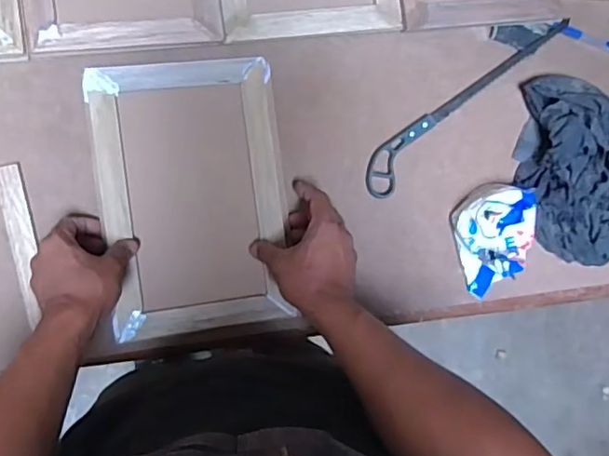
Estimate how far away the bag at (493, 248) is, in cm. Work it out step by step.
Edges: (484, 185), (484, 298)
Physical span: about 13.1 cm
Span in pixels = 298 - 185 = 113 px
Focal length: about 570 px
Depth = focal length * physical span / span in pixels = 570 * 13.1 / 113 = 66.1 cm
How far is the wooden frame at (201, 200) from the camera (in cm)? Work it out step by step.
Edges: (171, 62), (203, 332)
Physical span: about 30.3 cm
Span in pixels = sqrt((203 - 171)^2 + (332 - 62)^2) = 272 px
Depth = focal length * physical span / span in pixels = 570 * 30.3 / 272 = 63.5 cm
